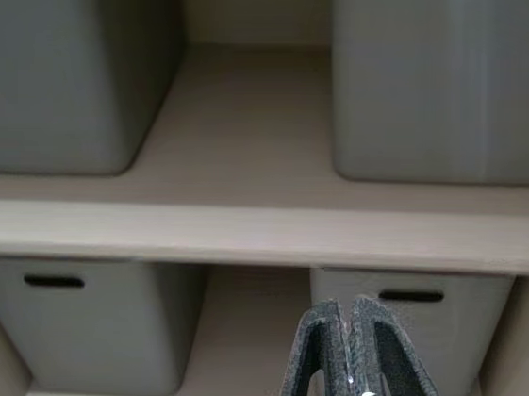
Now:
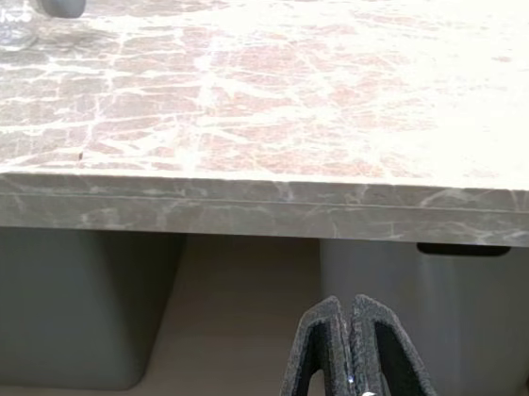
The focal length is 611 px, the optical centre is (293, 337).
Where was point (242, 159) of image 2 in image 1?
out of view
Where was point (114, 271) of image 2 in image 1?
out of view
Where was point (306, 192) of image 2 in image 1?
out of view
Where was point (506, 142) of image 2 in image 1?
out of view
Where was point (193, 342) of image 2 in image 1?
[188, 143]
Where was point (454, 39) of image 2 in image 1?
out of view
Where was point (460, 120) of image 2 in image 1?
out of view
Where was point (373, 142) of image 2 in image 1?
out of view
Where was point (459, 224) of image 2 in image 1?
out of view
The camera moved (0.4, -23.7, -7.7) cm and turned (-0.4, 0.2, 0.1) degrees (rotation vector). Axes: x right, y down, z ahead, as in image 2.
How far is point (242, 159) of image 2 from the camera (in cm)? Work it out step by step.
In image 1: out of view, so can't triangulate
Depth: about 31.2 cm
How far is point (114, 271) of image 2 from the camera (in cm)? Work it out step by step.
In image 1: out of view, so can't triangulate
Depth: about 59.5 cm
